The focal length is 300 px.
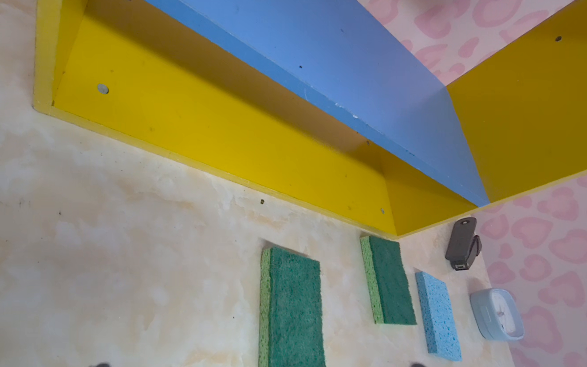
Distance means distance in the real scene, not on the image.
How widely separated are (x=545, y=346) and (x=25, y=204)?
93.1 centimetres

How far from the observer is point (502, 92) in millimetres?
463

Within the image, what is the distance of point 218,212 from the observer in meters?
0.30

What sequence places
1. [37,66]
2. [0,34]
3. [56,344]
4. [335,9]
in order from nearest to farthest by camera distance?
[56,344]
[37,66]
[0,34]
[335,9]

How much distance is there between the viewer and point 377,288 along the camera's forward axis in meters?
0.41

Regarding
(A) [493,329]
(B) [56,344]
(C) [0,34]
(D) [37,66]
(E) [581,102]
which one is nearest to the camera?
(B) [56,344]

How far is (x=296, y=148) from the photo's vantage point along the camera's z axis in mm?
420

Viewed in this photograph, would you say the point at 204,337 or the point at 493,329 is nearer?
the point at 204,337

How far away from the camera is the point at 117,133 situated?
256mm

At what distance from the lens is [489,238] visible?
0.84 metres

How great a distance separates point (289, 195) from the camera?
0.38 m

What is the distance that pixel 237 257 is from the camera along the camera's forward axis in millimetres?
299

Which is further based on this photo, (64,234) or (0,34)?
(0,34)

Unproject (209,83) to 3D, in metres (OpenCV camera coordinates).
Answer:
(-0.103, -0.109, 0.354)

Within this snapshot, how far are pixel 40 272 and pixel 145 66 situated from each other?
20.9 centimetres

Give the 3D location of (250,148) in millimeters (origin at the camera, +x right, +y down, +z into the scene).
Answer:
(-54, -38, 360)

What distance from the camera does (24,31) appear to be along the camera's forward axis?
0.796 feet

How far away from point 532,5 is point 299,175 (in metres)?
0.50

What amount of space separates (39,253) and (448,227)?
74.5cm

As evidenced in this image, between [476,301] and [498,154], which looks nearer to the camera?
[498,154]

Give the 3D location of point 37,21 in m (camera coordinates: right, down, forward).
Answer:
(-0.160, -0.094, 0.175)

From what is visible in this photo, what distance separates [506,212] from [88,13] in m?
0.96

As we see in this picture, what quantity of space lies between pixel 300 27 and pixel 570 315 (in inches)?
31.52
